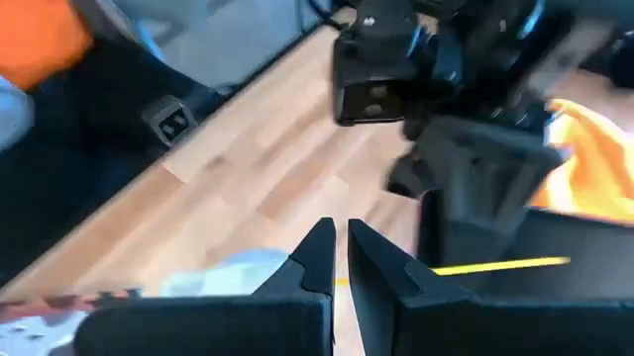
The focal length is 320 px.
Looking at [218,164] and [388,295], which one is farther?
[218,164]

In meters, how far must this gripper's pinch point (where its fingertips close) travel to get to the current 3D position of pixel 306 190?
0.265

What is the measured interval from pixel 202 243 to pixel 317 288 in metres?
0.301

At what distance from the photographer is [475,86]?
13.5 cm

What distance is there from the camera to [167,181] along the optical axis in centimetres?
37.8

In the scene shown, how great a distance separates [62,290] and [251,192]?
0.205 meters

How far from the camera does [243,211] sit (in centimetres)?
35.7

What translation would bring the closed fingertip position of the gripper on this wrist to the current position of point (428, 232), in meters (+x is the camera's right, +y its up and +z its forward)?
(0.040, -0.006, 0.036)

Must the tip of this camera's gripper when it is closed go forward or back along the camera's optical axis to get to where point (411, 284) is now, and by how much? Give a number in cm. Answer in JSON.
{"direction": "back", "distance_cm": 4.6}

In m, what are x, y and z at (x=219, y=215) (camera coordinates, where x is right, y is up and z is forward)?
(-0.109, -0.040, 0.353)

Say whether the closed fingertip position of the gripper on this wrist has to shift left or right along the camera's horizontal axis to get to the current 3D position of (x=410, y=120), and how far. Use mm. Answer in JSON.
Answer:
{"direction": "right", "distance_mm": 38}

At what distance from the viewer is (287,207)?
0.360m

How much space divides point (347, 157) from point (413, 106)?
0.781 ft

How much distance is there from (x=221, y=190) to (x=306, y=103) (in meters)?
0.172

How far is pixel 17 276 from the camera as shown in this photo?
1.055ft

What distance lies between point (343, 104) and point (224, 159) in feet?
0.868

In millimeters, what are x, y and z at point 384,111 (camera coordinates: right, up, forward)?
(36, 36, 171)

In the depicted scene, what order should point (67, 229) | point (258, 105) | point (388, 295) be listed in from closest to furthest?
point (388, 295) < point (67, 229) < point (258, 105)

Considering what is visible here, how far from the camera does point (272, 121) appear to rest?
433 millimetres

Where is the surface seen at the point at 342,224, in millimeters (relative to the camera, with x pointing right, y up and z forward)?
(8, -14, 99)

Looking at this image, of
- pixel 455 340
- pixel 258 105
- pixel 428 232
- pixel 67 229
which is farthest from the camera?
pixel 258 105

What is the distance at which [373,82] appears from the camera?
15.6 cm

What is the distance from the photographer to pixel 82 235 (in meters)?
0.341

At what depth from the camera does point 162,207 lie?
0.358m

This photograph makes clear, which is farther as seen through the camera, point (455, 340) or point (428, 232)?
point (428, 232)

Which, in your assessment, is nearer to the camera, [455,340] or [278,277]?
[455,340]

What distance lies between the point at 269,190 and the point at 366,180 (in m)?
0.114
